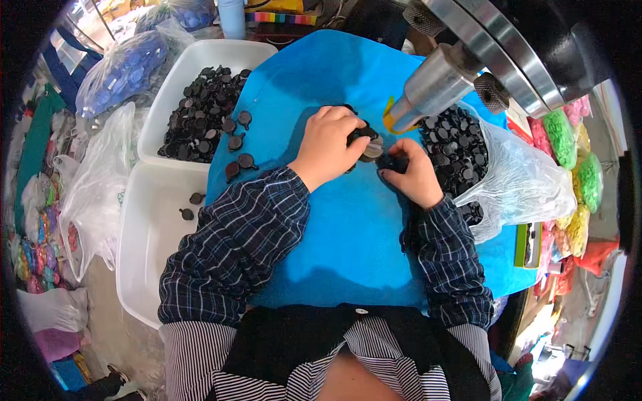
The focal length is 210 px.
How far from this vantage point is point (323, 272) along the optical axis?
0.298 meters

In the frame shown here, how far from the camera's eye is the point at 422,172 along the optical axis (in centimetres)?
28.1

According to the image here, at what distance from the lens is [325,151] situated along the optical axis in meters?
0.257

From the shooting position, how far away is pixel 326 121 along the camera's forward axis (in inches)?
10.73

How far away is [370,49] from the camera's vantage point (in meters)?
0.302

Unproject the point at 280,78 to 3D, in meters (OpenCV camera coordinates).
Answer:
(-0.071, -0.229, 0.321)

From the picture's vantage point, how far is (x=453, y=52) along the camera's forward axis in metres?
0.104

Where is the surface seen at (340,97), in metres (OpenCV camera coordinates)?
(0.038, -0.192, 0.338)

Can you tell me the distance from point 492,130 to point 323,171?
395 millimetres

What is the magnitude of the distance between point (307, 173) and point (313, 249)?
11.5 centimetres

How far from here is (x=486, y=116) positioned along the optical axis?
41.3cm

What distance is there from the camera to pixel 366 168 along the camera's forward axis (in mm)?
338

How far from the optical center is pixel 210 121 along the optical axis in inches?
14.30

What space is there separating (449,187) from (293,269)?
31.9cm

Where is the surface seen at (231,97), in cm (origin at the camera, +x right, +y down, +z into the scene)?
(-20.5, -24.5, 39.8)

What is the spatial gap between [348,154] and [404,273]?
0.220m

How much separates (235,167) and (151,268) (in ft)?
1.131

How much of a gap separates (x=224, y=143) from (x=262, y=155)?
0.075 meters
